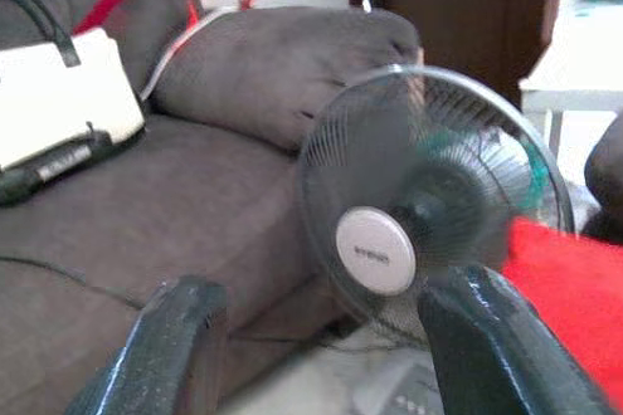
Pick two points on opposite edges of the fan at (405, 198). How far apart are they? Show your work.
Actual size ≈ 26.6 cm
Endpoints: (322, 261), (519, 114)
Size in the image = √((519 - 322)² + (261 - 114)²) = 246 px
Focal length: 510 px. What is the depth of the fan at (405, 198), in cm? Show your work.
Depth = focal length × actual size / size in the image = 510 × 26.6 / 246 = 55.1 cm
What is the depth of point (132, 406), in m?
0.061
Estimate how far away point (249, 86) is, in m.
0.756
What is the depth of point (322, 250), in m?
0.619
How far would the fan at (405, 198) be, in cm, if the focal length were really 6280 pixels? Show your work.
Depth = focal length × actual size / size in the image = 6280 × 26.6 / 246 = 679.1 cm
